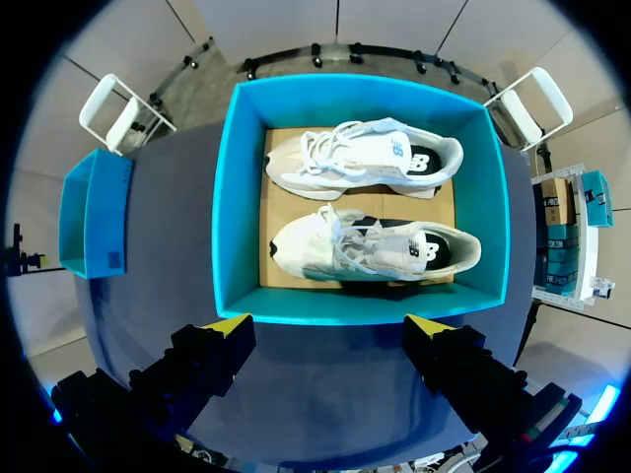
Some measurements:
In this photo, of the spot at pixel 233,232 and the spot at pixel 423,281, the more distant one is the spot at pixel 423,281.
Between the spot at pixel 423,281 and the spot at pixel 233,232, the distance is 12.3 inches.
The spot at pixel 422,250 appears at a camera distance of 9.1 inches.
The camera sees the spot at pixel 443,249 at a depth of 11.6 inches.
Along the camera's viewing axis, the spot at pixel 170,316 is 13.5 inches out.
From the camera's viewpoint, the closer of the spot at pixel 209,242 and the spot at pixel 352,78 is the spot at pixel 352,78.
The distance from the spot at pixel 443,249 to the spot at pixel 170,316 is 22.0 inches.
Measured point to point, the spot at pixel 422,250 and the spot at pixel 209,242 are 13.8 inches apart.
